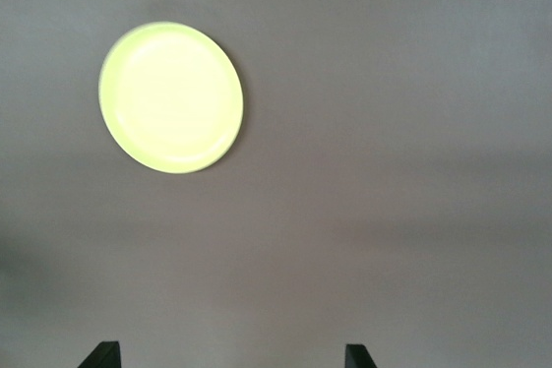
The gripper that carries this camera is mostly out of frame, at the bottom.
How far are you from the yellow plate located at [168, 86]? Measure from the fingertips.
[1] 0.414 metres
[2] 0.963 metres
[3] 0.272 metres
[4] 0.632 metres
[1] 0.414 metres
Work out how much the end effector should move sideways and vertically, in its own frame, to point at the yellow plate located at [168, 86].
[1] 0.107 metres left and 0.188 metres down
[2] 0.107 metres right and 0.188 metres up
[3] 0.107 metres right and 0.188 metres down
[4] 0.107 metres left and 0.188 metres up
[4] 0.107 metres left and 0.188 metres up
